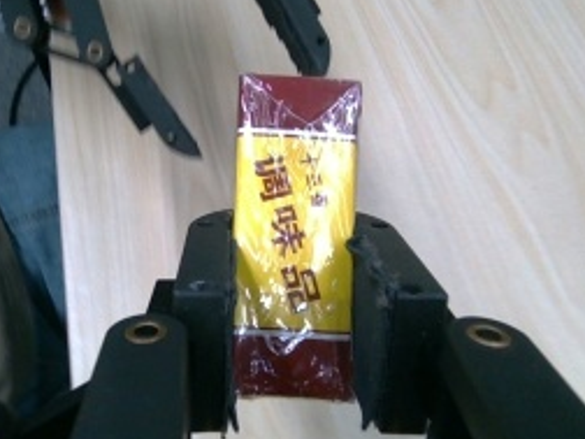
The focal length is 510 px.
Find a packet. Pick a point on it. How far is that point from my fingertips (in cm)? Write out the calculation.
Where the fingertips would meet: at (275, 243), depth ~ 11.2 cm
Packet: at (300, 112), depth ~ 9.6 cm
Forward = object depth - fingertip depth = 9.6 - 11.2 = -1.6 cm
Right of the fingertips ~ 0.3 cm
Down from the fingertips ~ -2.6 cm
Total distance = sqrt(forward**2 + right**2 + down**2) = sqrt((-1.6)**2 + 0.3**2 + (-2.6)**2) = 3.1 cm
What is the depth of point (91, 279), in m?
0.237
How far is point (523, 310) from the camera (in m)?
0.231
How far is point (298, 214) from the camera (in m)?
0.094
